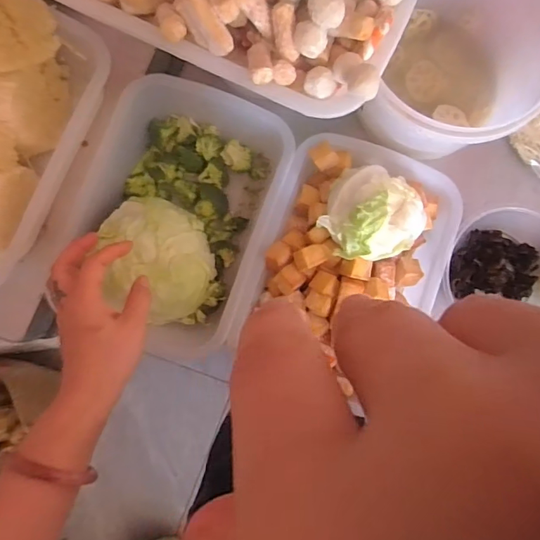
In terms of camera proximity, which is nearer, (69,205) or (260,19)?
(260,19)

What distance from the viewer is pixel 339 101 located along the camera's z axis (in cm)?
35.9

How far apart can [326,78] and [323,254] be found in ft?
0.719

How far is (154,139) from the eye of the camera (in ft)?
2.042

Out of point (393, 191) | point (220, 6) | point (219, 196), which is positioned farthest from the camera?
point (219, 196)

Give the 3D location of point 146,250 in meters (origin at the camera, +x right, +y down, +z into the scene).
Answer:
(-0.131, -0.024, 0.546)

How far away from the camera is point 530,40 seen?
0.481 meters

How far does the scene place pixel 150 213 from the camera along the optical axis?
55.9cm

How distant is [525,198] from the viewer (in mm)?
600

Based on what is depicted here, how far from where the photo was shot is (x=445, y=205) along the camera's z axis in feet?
1.792

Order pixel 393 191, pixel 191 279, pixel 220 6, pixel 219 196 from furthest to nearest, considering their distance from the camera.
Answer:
pixel 219 196, pixel 191 279, pixel 393 191, pixel 220 6

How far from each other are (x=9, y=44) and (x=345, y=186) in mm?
353

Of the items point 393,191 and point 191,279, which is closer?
point 393,191

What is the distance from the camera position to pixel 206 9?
335mm

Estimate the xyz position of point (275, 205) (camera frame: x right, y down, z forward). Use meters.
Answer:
(0.008, -0.076, 0.551)

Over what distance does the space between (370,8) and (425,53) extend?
28.2 cm

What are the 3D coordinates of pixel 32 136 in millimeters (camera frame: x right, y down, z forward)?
(-245, -143, 526)

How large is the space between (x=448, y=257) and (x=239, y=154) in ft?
0.941

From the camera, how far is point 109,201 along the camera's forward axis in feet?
1.983

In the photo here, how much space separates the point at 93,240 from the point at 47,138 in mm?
139

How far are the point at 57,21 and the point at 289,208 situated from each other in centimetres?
30.6

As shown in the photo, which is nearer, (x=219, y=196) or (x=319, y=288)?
(x=319, y=288)

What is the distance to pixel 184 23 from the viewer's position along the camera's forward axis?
0.350 meters
